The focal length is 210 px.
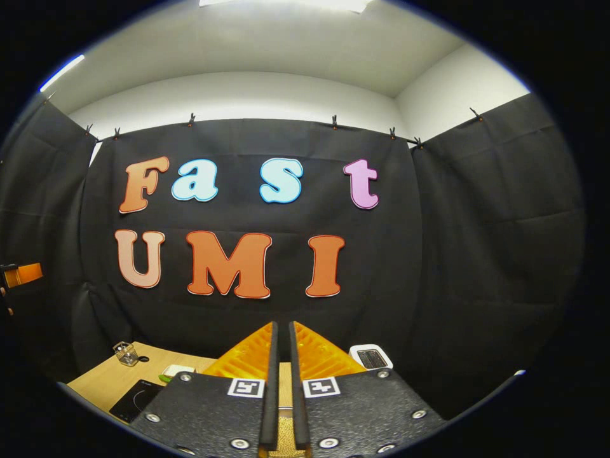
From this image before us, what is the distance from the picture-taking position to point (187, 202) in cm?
66.4

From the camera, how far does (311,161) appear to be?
0.785m

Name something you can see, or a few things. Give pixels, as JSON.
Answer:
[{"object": "cooktop", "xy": [136, 401]}]

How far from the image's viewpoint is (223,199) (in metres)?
0.692

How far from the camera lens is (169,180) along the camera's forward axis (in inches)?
26.16

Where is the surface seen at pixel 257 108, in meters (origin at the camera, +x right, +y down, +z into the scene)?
(-0.262, -0.842, 1.018)

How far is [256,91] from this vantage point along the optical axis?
103.4cm

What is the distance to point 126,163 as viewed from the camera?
0.628m

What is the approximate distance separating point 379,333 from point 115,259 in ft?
3.999

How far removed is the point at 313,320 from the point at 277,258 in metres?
0.307

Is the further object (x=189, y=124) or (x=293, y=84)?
(x=293, y=84)

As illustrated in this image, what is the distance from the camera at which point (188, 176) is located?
2.196ft

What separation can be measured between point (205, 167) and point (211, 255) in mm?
386

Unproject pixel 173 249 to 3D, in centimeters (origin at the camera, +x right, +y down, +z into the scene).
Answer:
(-48.4, 8.5, 63.3)

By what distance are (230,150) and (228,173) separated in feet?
0.403

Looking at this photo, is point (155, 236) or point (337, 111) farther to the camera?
point (337, 111)

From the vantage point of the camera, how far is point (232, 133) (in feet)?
2.409
